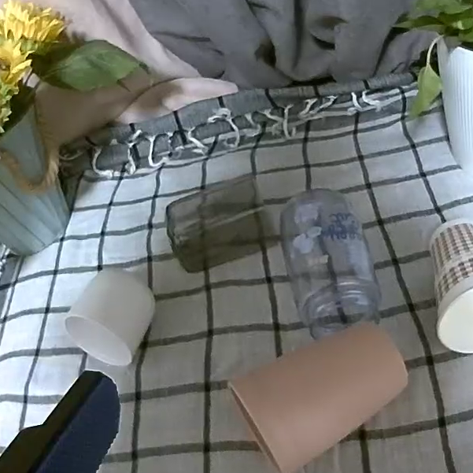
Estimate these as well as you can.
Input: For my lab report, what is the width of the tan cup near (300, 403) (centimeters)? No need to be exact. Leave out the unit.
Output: 6
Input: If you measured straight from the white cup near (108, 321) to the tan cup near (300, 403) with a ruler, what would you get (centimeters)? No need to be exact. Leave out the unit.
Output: 18
